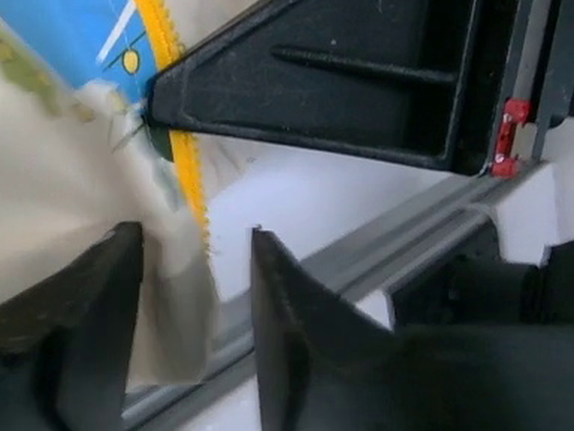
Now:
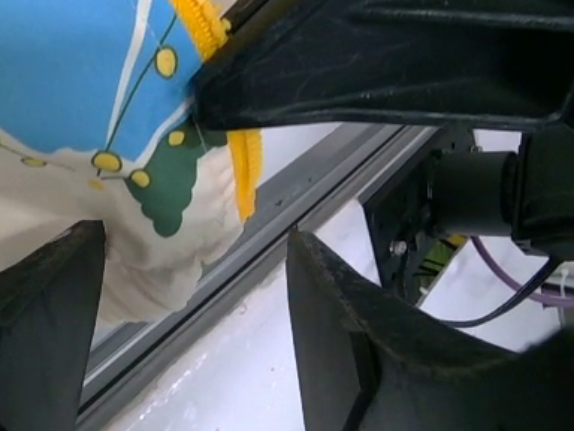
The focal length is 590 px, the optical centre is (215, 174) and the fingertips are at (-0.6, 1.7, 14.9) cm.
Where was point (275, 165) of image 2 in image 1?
[307, 247]
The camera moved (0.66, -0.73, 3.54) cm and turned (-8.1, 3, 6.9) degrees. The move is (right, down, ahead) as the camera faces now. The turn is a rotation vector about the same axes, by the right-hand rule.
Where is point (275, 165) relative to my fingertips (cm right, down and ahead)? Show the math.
Same point in image 1: (307, 247)
Lens distortion: small, but the shift is too small to rely on once the turn is undone
Estimated depth ≈ 32.4 cm
Right of the camera = (x - centre x) · depth / focal length = (275 - 215) · 32.4 / 590 = 3.3 cm
Down from the camera = (y - centre y) · depth / focal length = (165 - 174) · 32.4 / 590 = -0.5 cm
Offset = (right, down, depth) - fingertips = (3.3, -0.5, 32.4) - (-0.6, 1.7, 14.9) = (3.9, -2.2, 17.5) cm
Is that point where the fingertips would close? no
